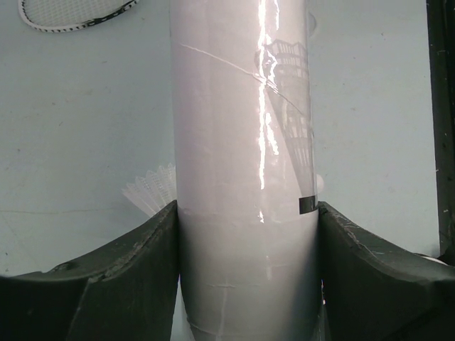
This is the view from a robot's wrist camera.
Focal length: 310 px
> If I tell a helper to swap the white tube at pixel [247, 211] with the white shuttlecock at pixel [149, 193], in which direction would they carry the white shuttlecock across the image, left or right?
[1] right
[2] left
[1]
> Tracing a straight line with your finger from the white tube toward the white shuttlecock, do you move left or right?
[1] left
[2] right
[1]
